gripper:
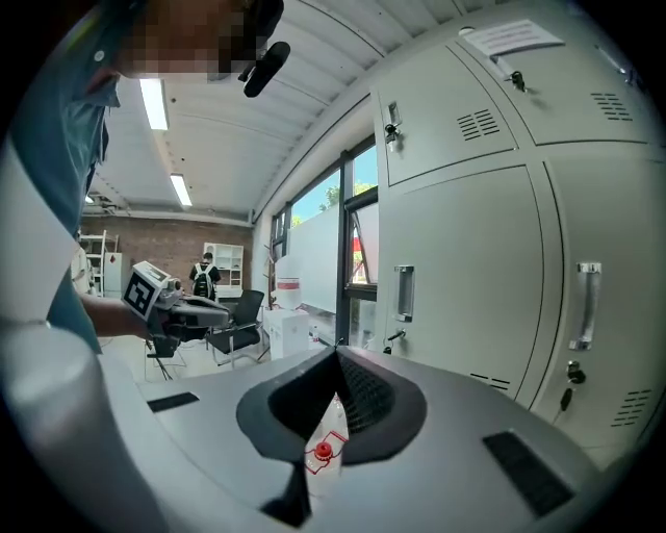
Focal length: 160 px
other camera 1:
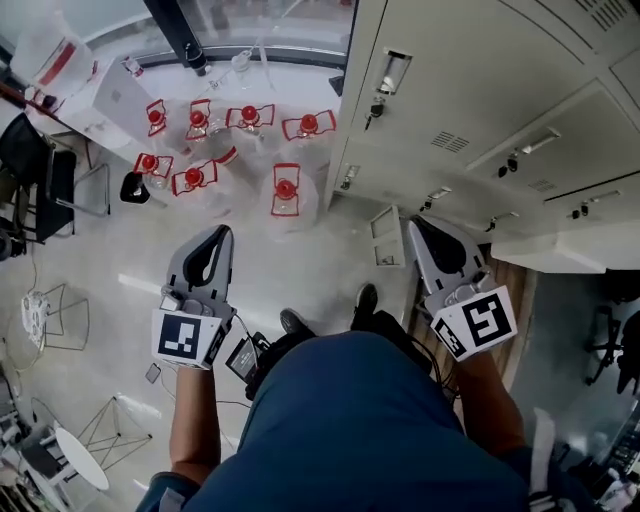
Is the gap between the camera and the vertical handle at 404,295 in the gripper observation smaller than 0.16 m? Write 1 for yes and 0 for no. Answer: 0
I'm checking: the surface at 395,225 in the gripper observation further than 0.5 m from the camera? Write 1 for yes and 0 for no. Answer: 0
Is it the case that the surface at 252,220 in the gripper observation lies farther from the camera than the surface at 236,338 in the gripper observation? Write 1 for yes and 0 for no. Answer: 1
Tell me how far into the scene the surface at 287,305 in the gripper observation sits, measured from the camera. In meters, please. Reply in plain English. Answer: Somewhere near 1.42 m.
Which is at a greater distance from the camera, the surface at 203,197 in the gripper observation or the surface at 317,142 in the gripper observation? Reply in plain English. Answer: The surface at 203,197 in the gripper observation, it's more distant.
